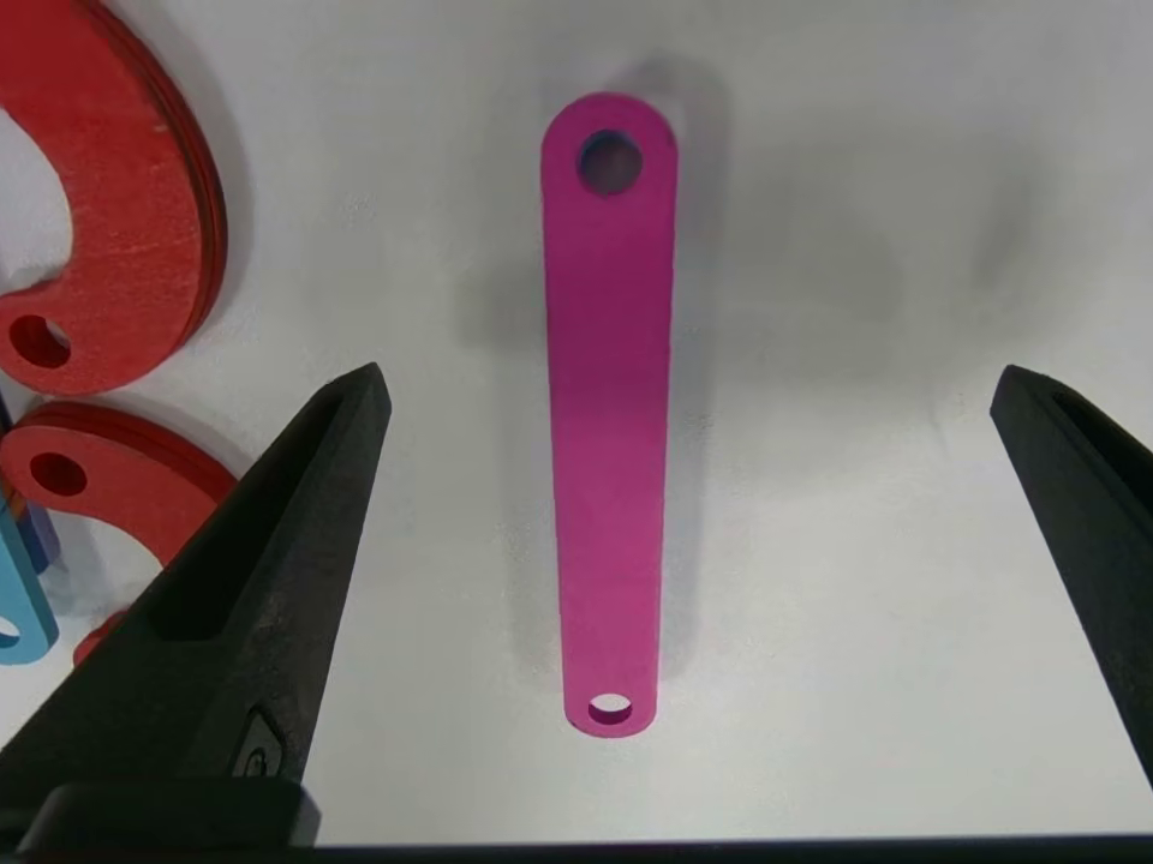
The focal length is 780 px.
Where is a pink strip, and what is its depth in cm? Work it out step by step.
Position in the image: (607, 408)
Endpoints: (550, 415), (667, 415)
Size in pixels = 667 − 550 = 117 px
Physical size ≈ 2.0 cm
Distance = focal length × physical size / size in pixels = 780 × 2.0 / 117 = 13.3 cm
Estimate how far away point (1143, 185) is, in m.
0.124
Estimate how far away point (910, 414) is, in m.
0.145
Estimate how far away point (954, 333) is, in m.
0.137
